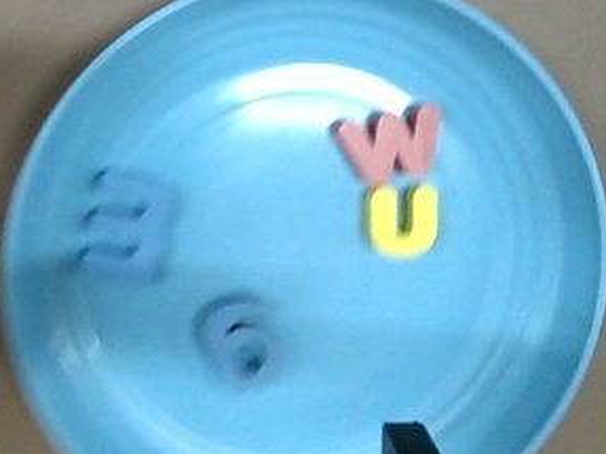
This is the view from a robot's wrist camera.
Going straight from point column 81, row 62 to the plate at column 467, row 328 covers 162 mm.
Of point column 13, row 250 and the plate at column 467, row 328, the one sitting further away is the plate at column 467, row 328.
The range from the camera to point column 431, row 271 is 295 mm.
